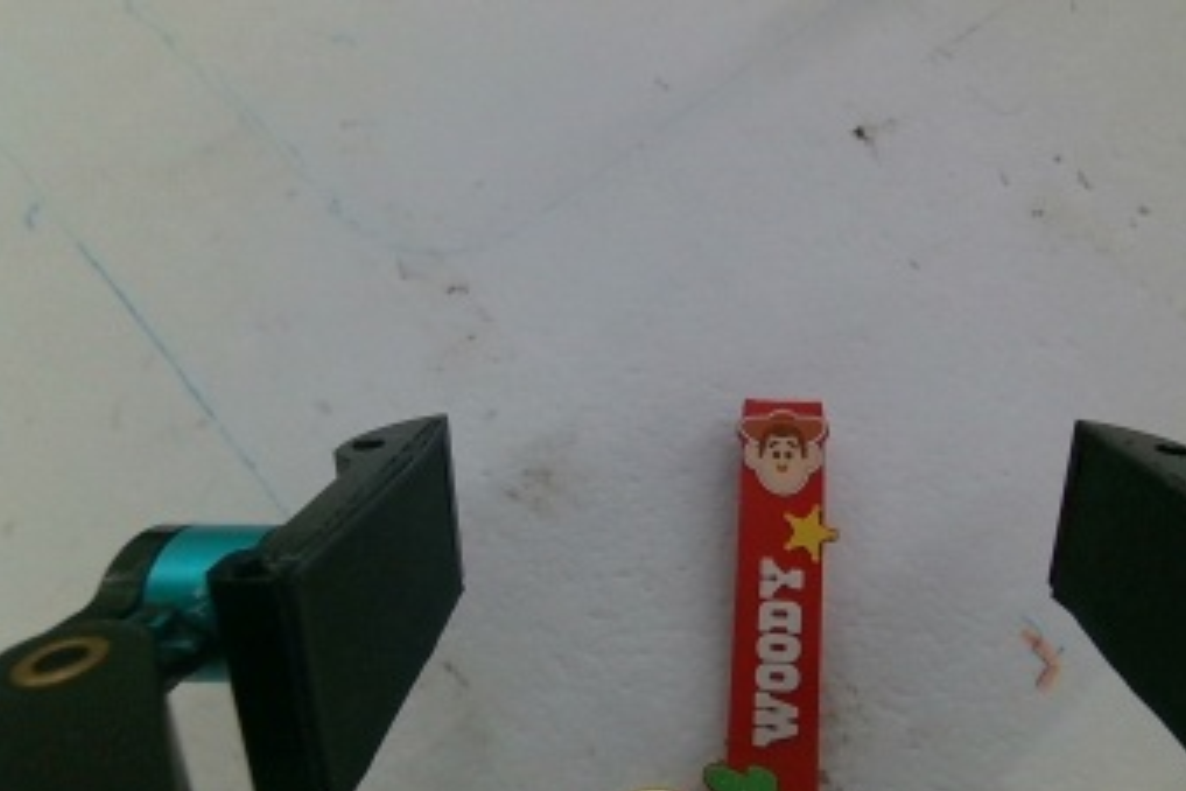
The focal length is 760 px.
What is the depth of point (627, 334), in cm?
17.7
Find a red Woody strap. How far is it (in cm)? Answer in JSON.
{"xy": [760, 782], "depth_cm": 13.1}
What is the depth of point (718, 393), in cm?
17.0
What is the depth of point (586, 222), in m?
0.191
